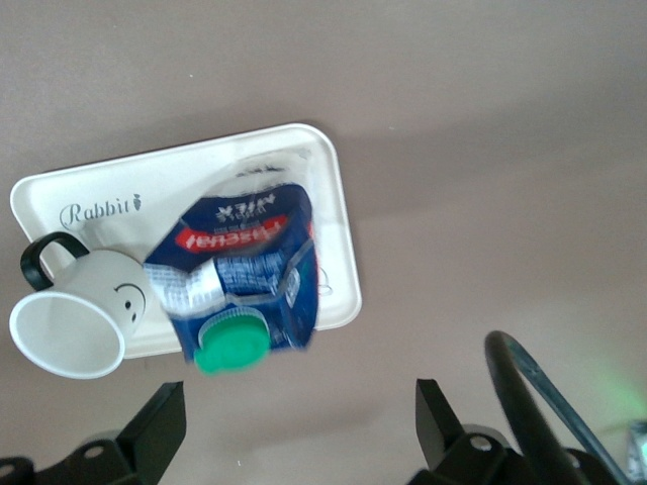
I need the 3D location of the cup in the camera's coordinate frame (x right, y down, z forward). What is it in m?
-0.240, 0.080, 0.368
